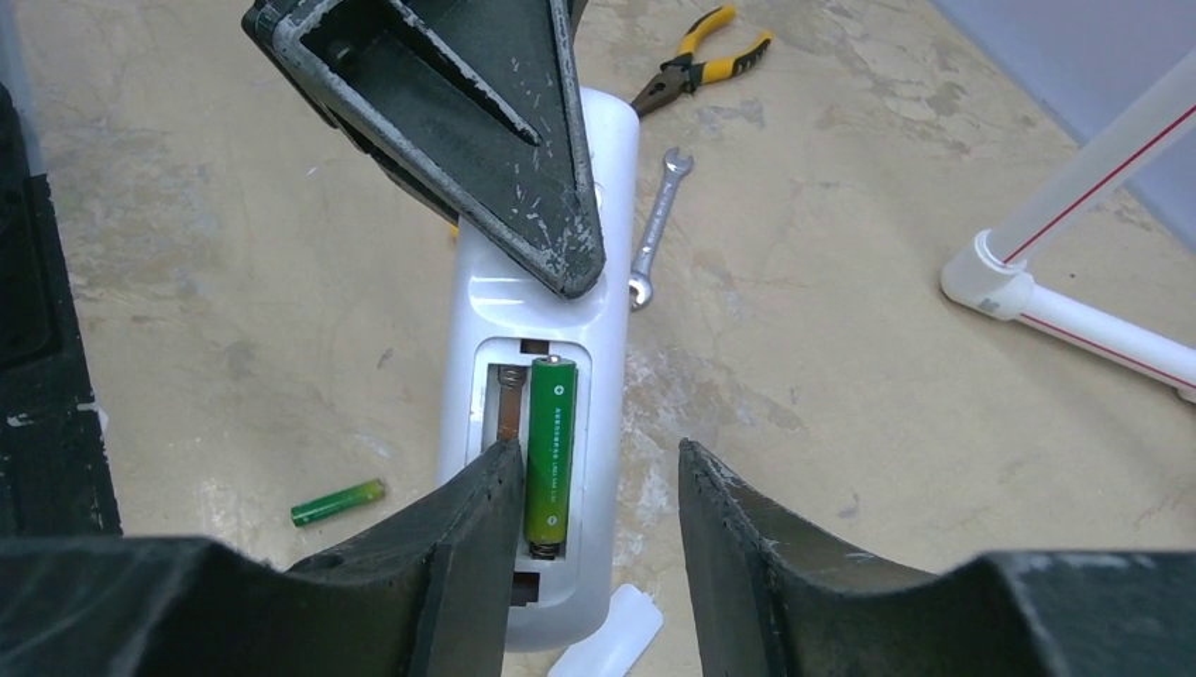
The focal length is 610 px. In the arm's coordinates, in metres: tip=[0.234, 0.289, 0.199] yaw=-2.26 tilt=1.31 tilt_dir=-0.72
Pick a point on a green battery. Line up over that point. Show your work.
Green battery: pixel (554, 370)
Spot straight below the gripper: (601, 454)
Gap right in the image ≈ -0.012 m
Gap up in the image ≈ 0.015 m
Image right, in the arm's axes = (cos(yaw), sin(yaw)) = (cos(-2.26), sin(-2.26)) = (-0.636, -0.772)
Image up, in the arm's axes = (-sin(yaw), cos(yaw)) = (0.772, -0.636)
Move = gap right × image right + gap up × image up = -0.012 × (-0.636, -0.772) + 0.015 × (0.772, -0.636) = (0.019, 0.000) m
New position = tip + move = (0.234, 0.289) + (0.019, 0.000) = (0.253, 0.289) m
Length of the move = √(0.019² + 0.000²) = 0.019 m
Lined up before moving (within 0.02 m)? 0.019 < 0.02, so yes
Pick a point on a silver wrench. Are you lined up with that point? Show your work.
Silver wrench: pixel (679, 165)
Spot straight below the gripper: (601, 454)
Gap right in the image ≈ 0.071 m
Gap up in the image ≈ 0.270 m
Image right, in the arm's axes = (cos(yaw), sin(yaw)) = (cos(-2.26), sin(-2.26)) = (-0.636, -0.772)
Image up, in the arm's axes = (-sin(yaw), cos(yaw)) = (0.772, -0.636)
Move = gap right × image right + gap up × image up = 0.071 × (-0.636, -0.772) + 0.270 × (0.772, -0.636) = (0.163, -0.227) m
New position = tip + move = (0.234, 0.289) + (0.163, -0.227) = (0.397, 0.062) m
Length of the move = √(0.163² + (-0.227)²) = 0.279 m
Lined up (within 0.02 m)? 0.279 ≥ 0.02, so no
